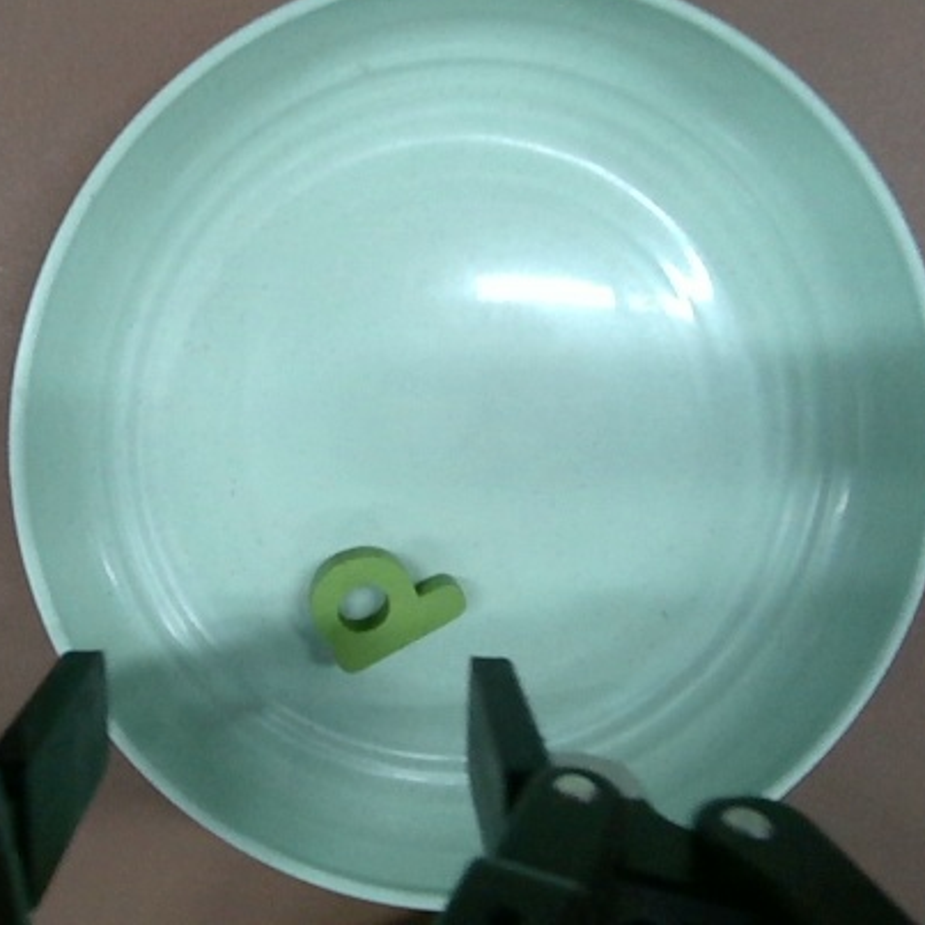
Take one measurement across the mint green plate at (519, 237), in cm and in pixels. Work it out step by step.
Actual size ≈ 19.5 cm
Edges: (23, 566), (924, 270)
Size in the image = √((924 − 23)² + (566 − 270)²) = 948 px
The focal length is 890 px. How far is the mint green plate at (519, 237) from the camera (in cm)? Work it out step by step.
Distance from the camera = focal length × actual size ÷ size in the image = 890 × 19.5 ÷ 948 = 18.3 cm
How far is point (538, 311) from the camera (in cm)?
20.2
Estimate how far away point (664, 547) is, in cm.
20.7
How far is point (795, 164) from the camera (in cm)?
19.2
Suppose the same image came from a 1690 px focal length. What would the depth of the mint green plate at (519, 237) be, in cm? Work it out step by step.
Distance from the camera = focal length × actual size ÷ size in the image = 1690 × 19.5 ÷ 948 = 34.8 cm
